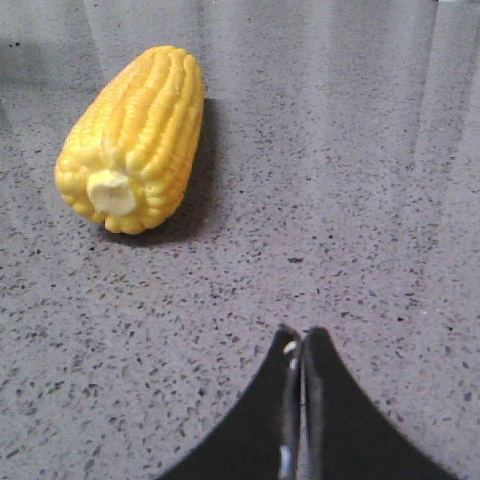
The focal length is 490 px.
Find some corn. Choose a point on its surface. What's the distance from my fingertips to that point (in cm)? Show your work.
Where the fingertips would meet: pixel (304, 362), depth ~ 11.7 cm
Corn: pixel (125, 160), depth ~ 18.7 cm
Forward = object depth - fingertip depth = 18.7 - 11.7 = 7.0 cm
Right of the fingertips ~ -6.8 cm
Down from the fingertips ~ -5.8 cm
Total distance = sqrt(forward**2 + right**2 + down**2) = sqrt(7.0**2 + (-6.8)**2 + (-5.8)**2) = 11.4 cm
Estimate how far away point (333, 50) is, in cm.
43.3
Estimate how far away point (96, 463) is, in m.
0.135
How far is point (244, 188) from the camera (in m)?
0.249
